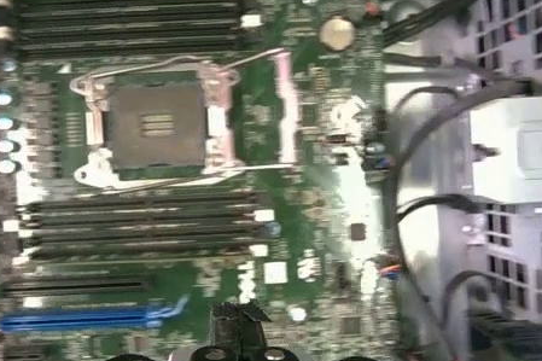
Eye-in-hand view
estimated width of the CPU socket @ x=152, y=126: 8.7 centimetres.
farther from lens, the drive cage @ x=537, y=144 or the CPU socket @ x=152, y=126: The CPU socket.
